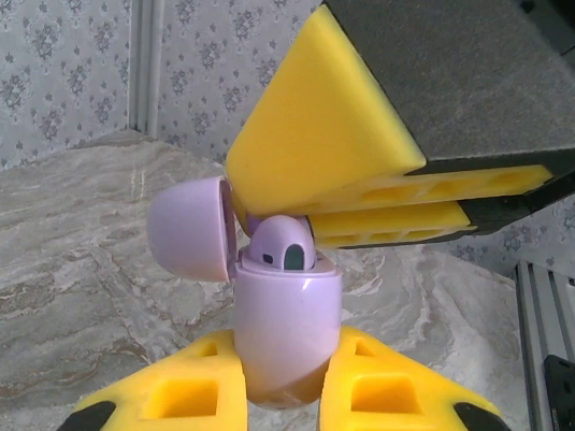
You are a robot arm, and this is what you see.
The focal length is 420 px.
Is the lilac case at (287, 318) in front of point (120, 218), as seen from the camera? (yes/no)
yes
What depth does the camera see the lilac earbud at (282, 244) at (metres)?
That's 0.072 metres.
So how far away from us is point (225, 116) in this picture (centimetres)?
Its depth is about 76.5 centimetres.
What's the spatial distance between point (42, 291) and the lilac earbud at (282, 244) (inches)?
About 16.6 inches, straight-line.
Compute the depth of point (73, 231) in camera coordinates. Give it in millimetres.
That's 494 millimetres.
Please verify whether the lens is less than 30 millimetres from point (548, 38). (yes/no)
no
